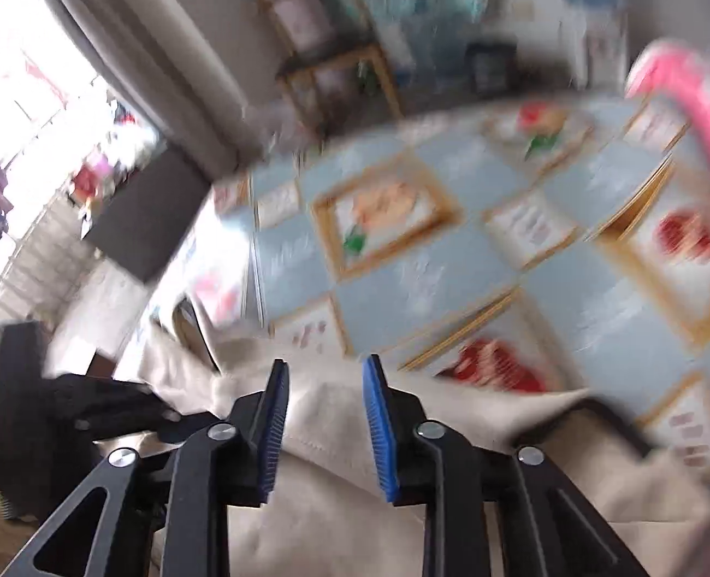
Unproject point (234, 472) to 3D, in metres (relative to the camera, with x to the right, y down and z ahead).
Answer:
(-0.027, 0.043, 0.066)

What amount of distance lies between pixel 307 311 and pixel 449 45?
151.5 centimetres

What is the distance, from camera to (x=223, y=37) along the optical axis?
3.678 feet

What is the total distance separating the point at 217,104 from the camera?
1394 millimetres

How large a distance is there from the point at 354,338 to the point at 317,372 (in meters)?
0.055

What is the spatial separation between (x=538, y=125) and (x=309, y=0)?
58.83 inches

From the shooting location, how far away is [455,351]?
223 mm

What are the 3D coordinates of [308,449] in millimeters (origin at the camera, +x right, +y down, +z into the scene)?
(-23, 86, 163)

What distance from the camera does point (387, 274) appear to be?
0.282 m

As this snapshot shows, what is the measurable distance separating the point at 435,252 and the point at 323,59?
105.1 centimetres

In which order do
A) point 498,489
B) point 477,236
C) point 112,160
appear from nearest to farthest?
point 498,489, point 477,236, point 112,160

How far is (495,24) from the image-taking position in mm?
1097

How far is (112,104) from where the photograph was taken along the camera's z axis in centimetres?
136.1

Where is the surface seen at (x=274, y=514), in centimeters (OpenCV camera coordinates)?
(-5.0, 15.2, 18.3)

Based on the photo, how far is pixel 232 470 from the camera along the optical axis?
0.219 feet

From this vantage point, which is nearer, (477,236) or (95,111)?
(477,236)

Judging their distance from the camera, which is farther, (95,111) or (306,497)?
(95,111)

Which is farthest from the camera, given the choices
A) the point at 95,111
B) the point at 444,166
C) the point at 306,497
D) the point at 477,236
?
the point at 95,111

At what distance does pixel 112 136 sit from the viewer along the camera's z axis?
3.559 ft

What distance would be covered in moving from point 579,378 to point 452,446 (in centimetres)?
16.2

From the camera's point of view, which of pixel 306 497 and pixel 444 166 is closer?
pixel 306 497

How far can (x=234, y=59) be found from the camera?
3.966ft

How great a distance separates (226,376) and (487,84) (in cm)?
145.5
